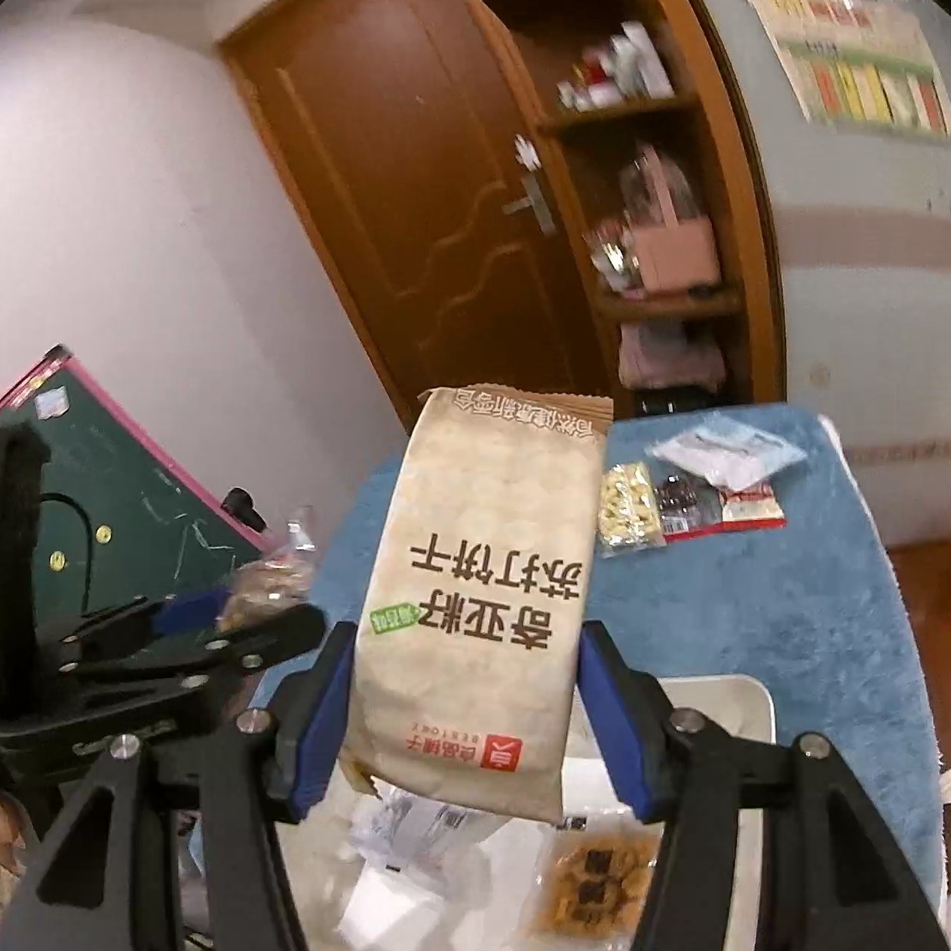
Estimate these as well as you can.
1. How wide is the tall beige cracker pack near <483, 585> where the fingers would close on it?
5.2 cm.
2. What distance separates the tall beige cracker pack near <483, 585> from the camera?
10.7 cm.
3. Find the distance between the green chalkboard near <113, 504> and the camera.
64.2 cm.
